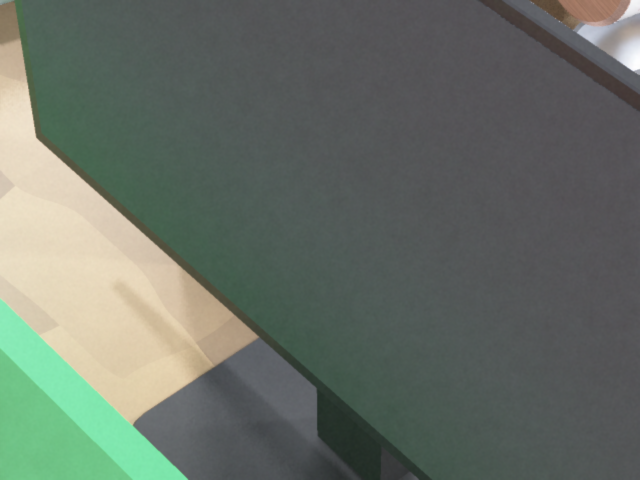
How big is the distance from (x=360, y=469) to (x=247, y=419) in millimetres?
78

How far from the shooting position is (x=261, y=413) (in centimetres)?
115.9

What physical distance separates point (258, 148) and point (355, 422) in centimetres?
17.3

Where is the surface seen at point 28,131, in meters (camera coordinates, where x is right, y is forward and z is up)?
(-0.201, 1.341, 0.075)

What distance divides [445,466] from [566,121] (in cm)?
28.9

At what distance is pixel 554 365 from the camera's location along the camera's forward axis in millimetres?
880

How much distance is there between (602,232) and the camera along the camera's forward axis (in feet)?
2.620

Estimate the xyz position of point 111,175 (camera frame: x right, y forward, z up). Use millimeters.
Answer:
(-125, 1166, 39)

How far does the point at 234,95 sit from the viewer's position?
99.1cm

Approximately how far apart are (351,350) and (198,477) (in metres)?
0.151

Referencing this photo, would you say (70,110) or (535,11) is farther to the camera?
(70,110)

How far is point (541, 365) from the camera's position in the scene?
34.99 inches

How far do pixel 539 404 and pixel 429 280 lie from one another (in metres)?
0.079

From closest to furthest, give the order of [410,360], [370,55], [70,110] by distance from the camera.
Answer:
1. [370,55]
2. [410,360]
3. [70,110]

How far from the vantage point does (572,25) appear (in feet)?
4.622

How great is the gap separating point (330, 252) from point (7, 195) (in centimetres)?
37.3

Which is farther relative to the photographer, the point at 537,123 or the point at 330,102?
the point at 330,102

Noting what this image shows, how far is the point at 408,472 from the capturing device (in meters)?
1.129

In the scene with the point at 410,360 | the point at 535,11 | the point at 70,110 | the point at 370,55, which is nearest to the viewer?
the point at 535,11

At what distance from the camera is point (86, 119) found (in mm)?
1153

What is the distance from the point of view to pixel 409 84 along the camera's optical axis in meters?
0.857

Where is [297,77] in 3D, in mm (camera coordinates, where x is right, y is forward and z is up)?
(-11, 931, 78)
